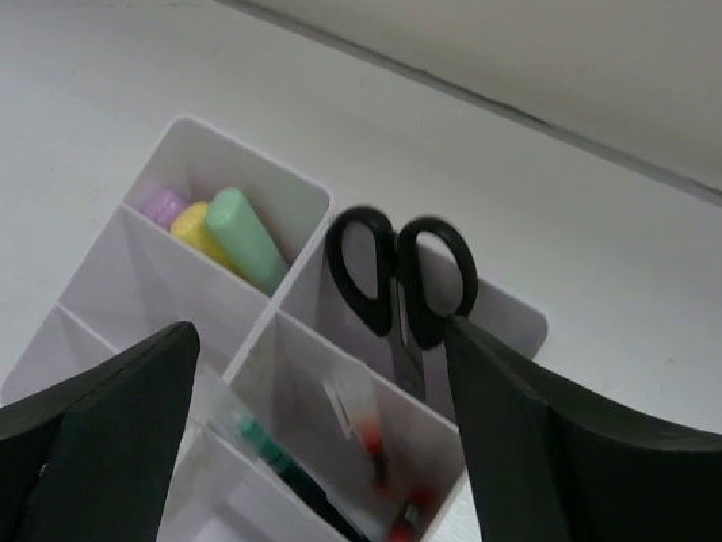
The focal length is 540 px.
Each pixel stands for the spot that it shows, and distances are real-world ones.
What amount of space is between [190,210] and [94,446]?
0.170 metres

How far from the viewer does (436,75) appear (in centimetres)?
50.0

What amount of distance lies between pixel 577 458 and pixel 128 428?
0.260ft

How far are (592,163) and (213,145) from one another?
307 mm

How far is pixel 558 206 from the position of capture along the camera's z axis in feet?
1.303

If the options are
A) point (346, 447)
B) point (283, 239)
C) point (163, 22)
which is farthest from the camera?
point (163, 22)

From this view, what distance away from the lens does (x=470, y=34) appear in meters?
0.451

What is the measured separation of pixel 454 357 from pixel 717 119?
364mm

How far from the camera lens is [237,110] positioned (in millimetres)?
452

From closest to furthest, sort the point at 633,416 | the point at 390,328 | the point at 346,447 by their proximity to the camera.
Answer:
the point at 633,416
the point at 390,328
the point at 346,447

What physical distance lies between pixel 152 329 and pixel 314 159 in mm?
186

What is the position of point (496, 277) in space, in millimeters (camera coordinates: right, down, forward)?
(90, 4, 361)

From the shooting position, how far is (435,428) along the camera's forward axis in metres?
0.199

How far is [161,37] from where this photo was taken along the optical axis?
1.680 feet

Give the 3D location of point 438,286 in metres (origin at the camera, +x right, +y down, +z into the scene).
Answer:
(0.030, 0.006, 0.210)

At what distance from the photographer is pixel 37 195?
39.5 centimetres

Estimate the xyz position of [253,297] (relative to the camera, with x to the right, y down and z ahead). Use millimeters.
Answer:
(-44, 11, 221)

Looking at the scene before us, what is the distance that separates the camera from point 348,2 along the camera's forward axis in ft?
1.635

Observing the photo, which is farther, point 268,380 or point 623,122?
point 623,122

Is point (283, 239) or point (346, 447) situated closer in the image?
point (283, 239)

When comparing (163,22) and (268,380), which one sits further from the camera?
(163,22)

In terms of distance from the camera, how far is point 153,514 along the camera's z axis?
11.4 cm

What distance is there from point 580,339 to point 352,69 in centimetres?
30.5
